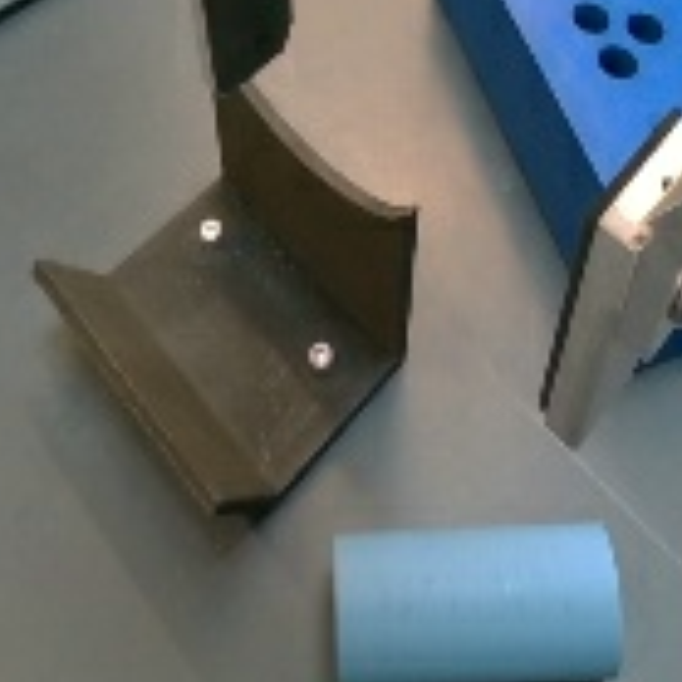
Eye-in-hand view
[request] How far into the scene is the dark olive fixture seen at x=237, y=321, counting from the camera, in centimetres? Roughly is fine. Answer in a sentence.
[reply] The dark olive fixture seen at x=237, y=321 is at a depth of 34 cm.
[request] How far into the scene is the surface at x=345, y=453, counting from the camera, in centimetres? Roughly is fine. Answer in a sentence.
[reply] The surface at x=345, y=453 is at a depth of 32 cm.
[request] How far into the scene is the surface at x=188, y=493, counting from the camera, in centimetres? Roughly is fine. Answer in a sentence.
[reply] The surface at x=188, y=493 is at a depth of 31 cm.
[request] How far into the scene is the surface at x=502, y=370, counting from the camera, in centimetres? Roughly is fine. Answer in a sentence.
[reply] The surface at x=502, y=370 is at a depth of 34 cm.
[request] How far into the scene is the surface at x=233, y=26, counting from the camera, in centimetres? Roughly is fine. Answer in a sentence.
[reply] The surface at x=233, y=26 is at a depth of 16 cm.
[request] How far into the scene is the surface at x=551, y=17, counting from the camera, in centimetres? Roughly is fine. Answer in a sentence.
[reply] The surface at x=551, y=17 is at a depth of 37 cm.
